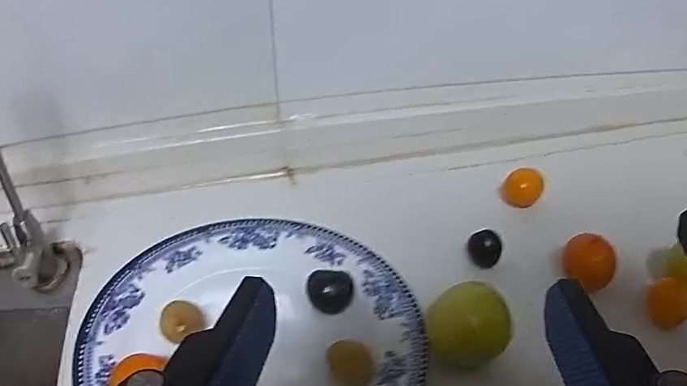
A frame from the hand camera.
Input: In OpenGL-style texture coordinates with v = 0 at the bottom of the image, which has the greater v, the orange seen at (588,260) or the green fruit seen at (467,322)?
Output: The orange
Input: With image x growing to the right, if the target is the brown round fruit seen at (179,318) and the gripper is at the green fruit seen at (467,322), is the error (target x minus gripper x) positive or negative?
Output: Negative
Input: Suppose the brown round fruit seen at (179,318) got nudged directly away from the orange seen at (588,260). Would it move to the left or right in the image?
Output: Left
Input: Relative to the orange seen at (588,260), is steering to the left a move away from or toward it?
Output: Away from
Input: If the photo is revealed on screen with an upward wipe, which of the green fruit seen at (467,322) or the orange seen at (588,260) shows up first?
Output: The green fruit
